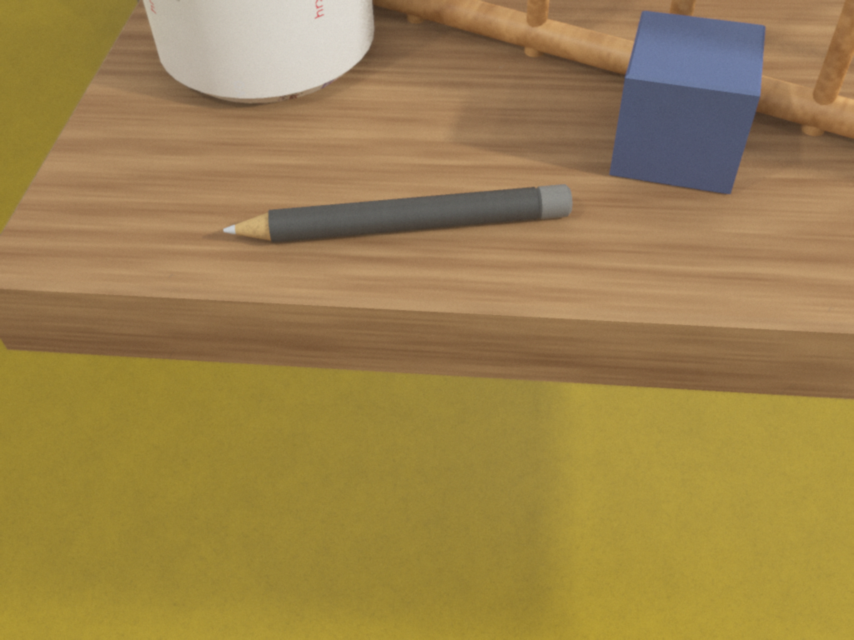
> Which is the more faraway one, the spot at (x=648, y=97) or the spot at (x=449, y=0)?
The spot at (x=449, y=0).
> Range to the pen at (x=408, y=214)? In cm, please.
Around 23.3 cm.
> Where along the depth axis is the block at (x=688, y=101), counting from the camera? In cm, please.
Around 22.7 cm.
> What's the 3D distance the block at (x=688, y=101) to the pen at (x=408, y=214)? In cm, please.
Around 7.7 cm.
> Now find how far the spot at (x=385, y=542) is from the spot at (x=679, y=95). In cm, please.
Around 92.8 cm.
